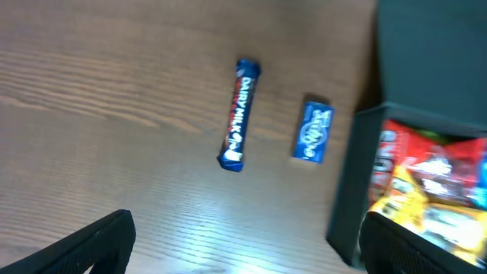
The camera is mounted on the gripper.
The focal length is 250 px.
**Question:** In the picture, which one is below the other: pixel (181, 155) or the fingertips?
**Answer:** In the picture, the fingertips are below pixel (181, 155).

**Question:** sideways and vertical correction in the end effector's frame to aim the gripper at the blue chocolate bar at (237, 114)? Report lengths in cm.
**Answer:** It's 1.1cm left and 4.2cm down in the gripper's frame.

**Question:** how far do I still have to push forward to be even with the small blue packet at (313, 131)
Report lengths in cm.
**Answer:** 22.4cm.

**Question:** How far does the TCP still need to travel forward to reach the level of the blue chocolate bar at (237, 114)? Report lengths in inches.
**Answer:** Roughly 9.0in.

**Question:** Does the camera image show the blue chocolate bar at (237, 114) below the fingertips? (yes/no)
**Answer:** No.

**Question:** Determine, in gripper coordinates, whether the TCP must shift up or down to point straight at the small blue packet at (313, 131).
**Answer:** In the gripper frame, the vertical direction toward the small blue packet at (313, 131) is down.

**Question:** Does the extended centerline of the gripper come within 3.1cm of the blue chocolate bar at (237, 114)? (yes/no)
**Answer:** No.

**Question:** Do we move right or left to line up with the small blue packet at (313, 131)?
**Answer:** From what I can see, right.

